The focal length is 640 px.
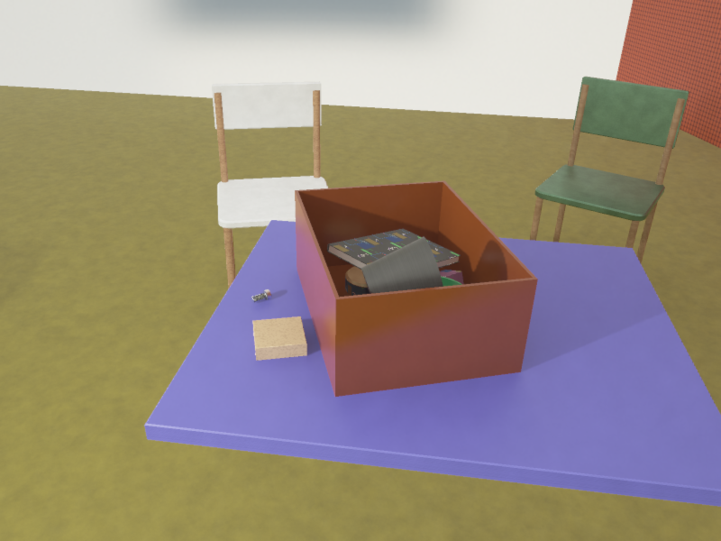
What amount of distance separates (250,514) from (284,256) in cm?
80.8

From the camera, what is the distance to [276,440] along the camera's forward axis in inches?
34.42

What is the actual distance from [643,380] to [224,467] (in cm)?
127.9

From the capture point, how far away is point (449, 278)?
1.09 m

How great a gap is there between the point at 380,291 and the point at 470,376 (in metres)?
0.20

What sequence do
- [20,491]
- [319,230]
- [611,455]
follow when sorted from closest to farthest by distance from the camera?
[611,455], [319,230], [20,491]

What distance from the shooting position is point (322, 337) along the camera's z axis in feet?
3.38

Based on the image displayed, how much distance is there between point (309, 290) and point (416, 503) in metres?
0.93

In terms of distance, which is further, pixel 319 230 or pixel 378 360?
pixel 319 230

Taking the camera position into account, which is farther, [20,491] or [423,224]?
[20,491]

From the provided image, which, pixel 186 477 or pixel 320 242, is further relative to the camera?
pixel 186 477

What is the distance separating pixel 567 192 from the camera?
2.61 meters

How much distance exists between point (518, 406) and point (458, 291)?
19.7 cm

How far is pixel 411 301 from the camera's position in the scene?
0.90m

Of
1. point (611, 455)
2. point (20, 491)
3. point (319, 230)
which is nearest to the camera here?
point (611, 455)

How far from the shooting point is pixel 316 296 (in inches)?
41.20

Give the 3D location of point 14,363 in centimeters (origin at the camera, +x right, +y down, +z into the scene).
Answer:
(-123.0, 33.2, 228.1)

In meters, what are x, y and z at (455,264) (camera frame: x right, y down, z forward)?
(0.184, -0.011, 1.241)

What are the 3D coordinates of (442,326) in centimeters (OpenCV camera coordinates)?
(11.9, 8.2, 93.5)

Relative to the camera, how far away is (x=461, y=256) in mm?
1205

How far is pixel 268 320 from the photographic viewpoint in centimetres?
108.2

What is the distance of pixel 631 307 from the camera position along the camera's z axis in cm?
119.4

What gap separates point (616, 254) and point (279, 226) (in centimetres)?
74.3
